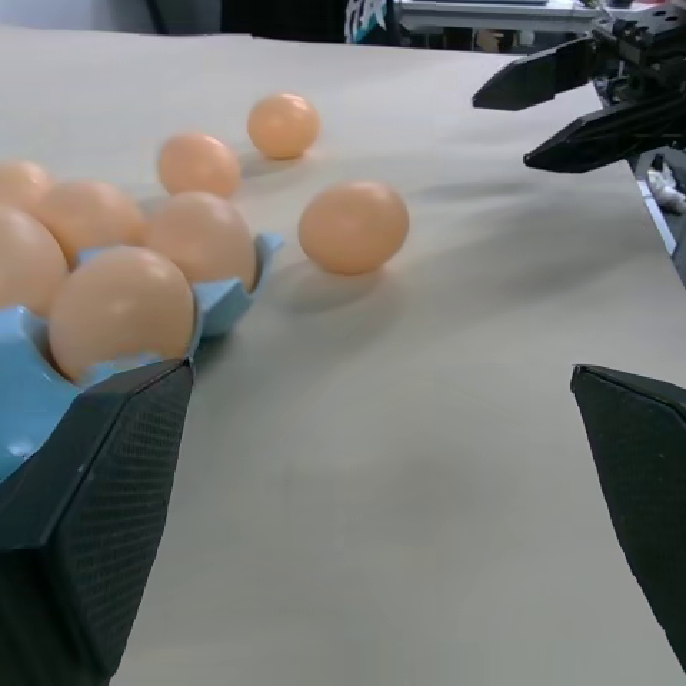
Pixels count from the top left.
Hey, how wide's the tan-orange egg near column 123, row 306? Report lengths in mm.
It's about 41mm across.
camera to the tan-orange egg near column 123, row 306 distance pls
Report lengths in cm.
16.1cm.
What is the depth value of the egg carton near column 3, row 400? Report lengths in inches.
I'd estimate 6.3in.
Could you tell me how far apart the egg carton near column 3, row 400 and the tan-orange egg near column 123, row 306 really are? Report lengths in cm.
Somewhere around 4.3cm.
